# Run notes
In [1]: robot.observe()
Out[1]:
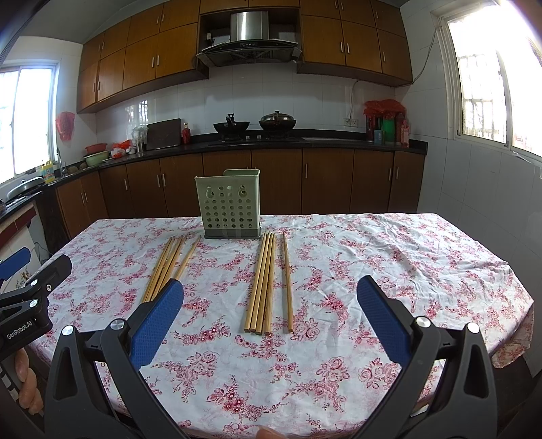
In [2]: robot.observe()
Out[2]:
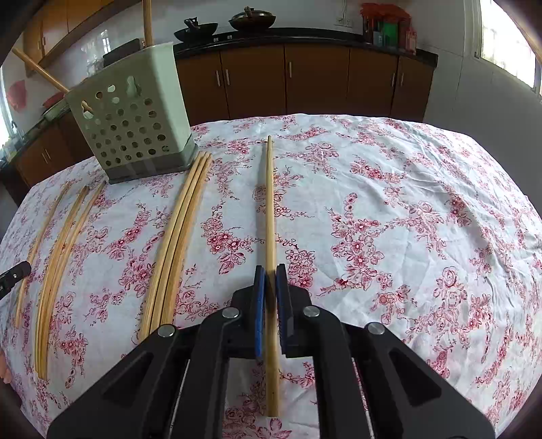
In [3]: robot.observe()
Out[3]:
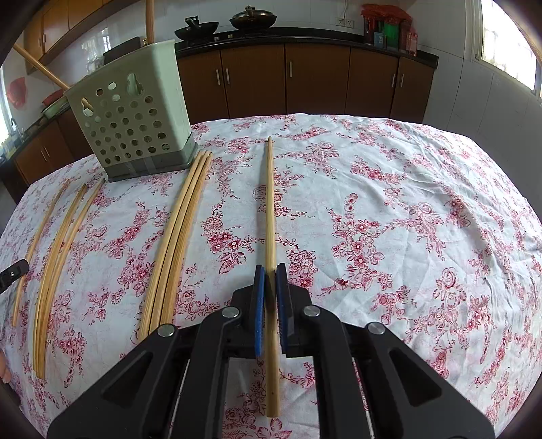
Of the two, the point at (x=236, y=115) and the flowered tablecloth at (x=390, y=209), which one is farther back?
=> the point at (x=236, y=115)
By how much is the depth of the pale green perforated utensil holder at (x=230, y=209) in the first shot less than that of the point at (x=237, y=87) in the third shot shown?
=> 2 feet
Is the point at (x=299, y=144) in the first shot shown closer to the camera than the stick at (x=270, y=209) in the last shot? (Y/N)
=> N
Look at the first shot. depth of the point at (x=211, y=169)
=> about 5 feet
